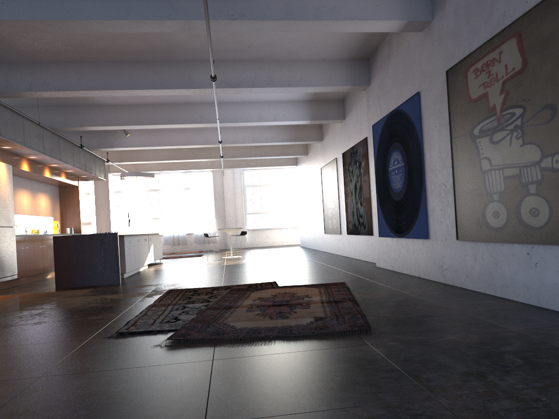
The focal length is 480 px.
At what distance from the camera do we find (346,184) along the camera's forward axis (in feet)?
40.5

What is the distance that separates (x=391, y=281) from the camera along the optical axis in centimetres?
700

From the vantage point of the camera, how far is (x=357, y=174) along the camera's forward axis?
36.9ft

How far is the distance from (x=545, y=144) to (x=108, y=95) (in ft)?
24.4

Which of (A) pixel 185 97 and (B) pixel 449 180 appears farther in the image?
(A) pixel 185 97

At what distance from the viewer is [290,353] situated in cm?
333

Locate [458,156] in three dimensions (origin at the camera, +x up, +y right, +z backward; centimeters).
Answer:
(76, 191, -584)

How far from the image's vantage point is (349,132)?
1179cm

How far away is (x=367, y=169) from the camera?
1040cm

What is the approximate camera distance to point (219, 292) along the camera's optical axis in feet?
22.1

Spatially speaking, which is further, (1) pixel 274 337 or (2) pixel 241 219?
(2) pixel 241 219

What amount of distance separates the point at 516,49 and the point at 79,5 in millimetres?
4884

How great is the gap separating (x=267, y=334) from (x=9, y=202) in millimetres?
7864

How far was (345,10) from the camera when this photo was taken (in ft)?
20.3

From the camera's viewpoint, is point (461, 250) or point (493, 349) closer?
point (493, 349)

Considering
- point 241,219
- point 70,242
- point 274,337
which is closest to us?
point 274,337

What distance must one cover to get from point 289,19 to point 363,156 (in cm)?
497

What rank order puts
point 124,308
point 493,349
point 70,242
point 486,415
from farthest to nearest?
point 70,242
point 124,308
point 493,349
point 486,415

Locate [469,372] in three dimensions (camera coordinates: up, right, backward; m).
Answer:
(-0.85, 0.94, -2.70)

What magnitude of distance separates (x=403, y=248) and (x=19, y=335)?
5504mm

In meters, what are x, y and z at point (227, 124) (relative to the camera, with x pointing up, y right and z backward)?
(2.34, -1.78, -11.79)

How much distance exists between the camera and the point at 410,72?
283 inches

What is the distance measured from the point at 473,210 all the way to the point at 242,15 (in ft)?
12.1
